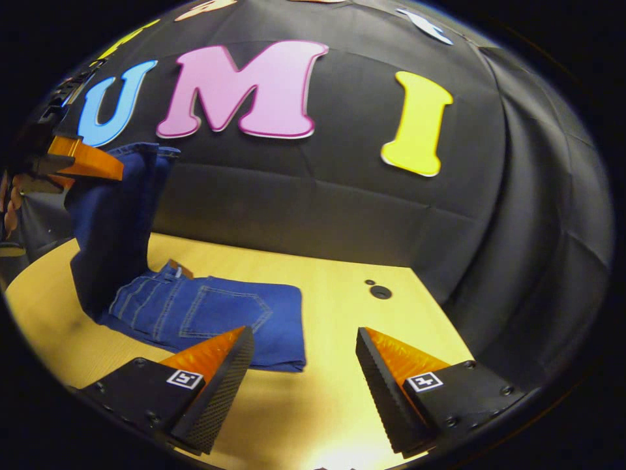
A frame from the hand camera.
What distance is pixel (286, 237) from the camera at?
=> Roughly 51.6 cm.
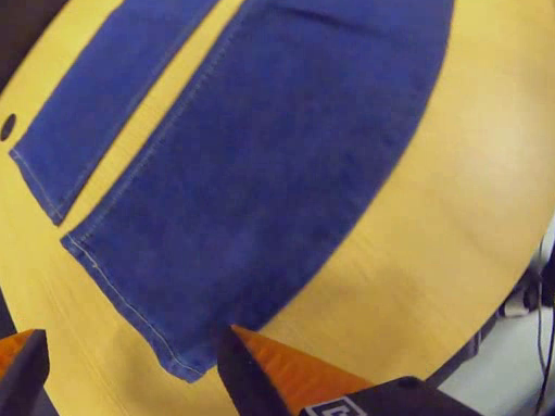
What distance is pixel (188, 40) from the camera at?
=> Roughly 28.3 cm.
